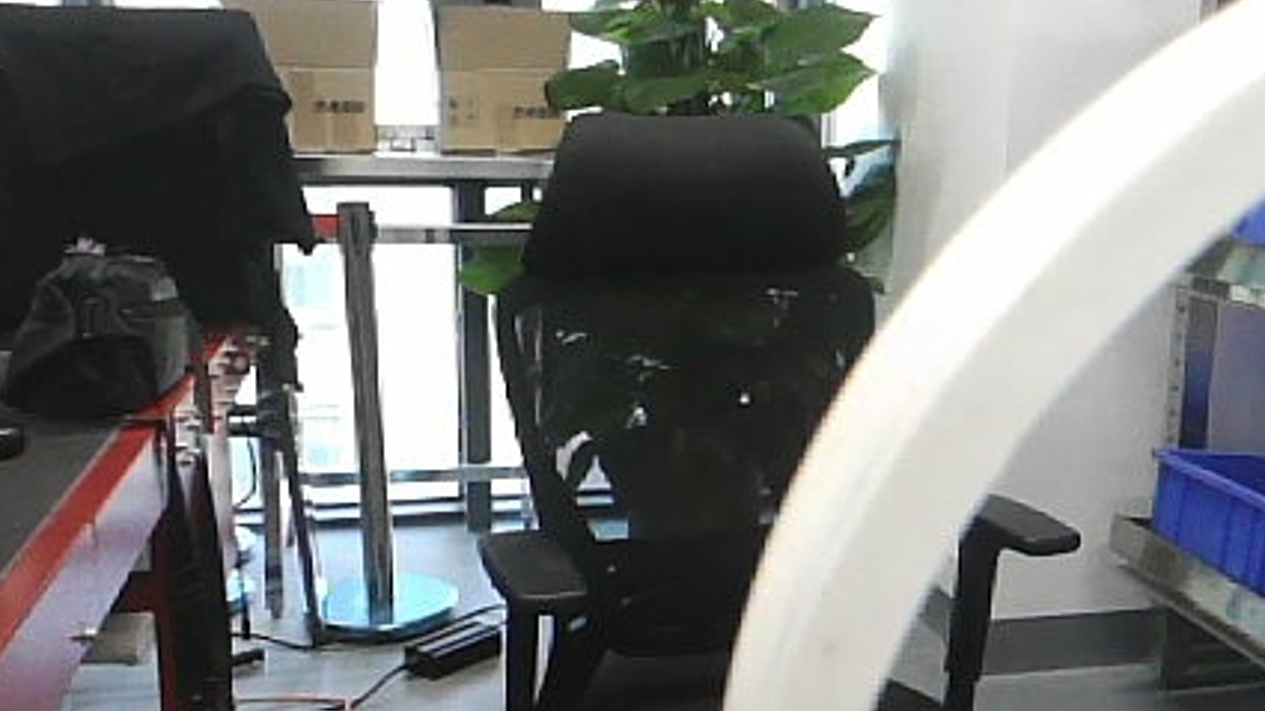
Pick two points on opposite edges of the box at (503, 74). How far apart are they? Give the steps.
Real size ~ 26.4 cm
Opposite edges: (503, 7), (503, 150)
Apparent size = 150 - 7 = 143 px
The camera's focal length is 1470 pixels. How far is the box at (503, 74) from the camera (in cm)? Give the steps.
Distance = focal length * real size / apparent size = 1470 * 26.4 / 143 = 271.4 cm
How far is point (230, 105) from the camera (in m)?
1.867
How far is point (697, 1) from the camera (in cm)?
283.6
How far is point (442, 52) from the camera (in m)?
2.769
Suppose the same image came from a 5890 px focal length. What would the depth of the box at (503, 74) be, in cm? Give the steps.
Distance = focal length * real size / apparent size = 5890 * 26.4 / 143 = 1087.4 cm
